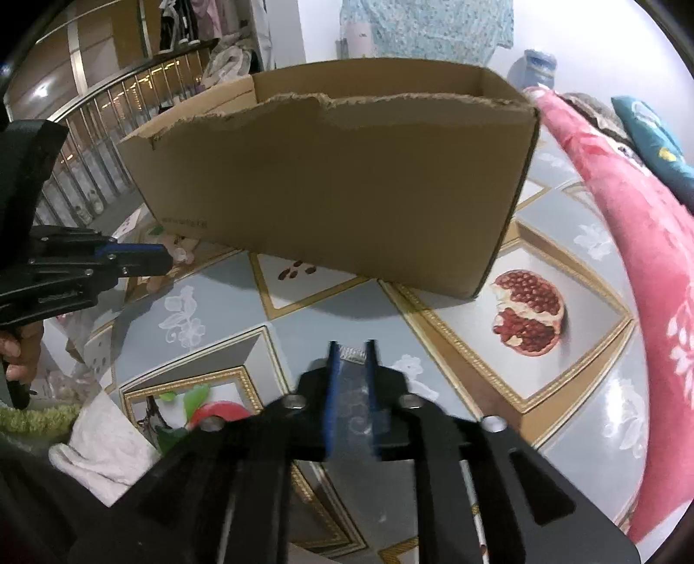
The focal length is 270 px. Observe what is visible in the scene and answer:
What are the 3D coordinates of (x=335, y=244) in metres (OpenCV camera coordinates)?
(-0.011, -0.023, 0.152)

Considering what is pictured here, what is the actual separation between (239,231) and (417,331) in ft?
0.446

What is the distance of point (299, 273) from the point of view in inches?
6.82

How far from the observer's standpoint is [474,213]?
4.06 inches

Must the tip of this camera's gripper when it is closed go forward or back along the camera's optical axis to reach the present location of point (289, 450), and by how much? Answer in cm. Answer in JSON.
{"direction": "back", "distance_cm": 6.8}

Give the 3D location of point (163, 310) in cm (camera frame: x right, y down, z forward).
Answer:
(-14.4, 1.9, 16.4)

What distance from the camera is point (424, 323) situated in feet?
0.471

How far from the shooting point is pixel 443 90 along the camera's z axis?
216mm

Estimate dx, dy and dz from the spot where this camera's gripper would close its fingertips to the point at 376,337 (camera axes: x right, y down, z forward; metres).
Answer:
(0.011, -0.009, 0.012)

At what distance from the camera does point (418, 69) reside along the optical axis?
0.208 metres

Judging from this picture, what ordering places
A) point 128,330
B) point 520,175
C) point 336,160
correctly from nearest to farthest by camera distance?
point 520,175
point 336,160
point 128,330

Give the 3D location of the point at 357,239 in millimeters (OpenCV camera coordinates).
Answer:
(1, -25, 143)

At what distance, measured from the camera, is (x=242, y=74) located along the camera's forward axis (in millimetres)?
1368

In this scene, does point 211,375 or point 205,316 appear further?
point 205,316

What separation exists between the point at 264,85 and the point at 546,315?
0.395 meters

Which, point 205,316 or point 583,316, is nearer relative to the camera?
point 583,316

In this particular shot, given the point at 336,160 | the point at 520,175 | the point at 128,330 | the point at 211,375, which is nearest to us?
the point at 520,175

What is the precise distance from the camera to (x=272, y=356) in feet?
0.453

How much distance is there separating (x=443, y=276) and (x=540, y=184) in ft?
0.592

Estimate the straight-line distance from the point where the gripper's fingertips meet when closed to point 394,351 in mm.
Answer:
21

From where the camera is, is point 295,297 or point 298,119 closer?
point 298,119

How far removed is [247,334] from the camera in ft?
0.485

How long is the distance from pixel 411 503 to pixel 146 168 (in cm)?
27.6

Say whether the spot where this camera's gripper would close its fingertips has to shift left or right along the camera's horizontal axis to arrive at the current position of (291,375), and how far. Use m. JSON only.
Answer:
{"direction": "left", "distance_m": 0.034}

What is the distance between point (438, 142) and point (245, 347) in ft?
0.463

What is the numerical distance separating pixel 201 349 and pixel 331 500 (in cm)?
11.4

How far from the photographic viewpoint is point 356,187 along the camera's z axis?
115 mm
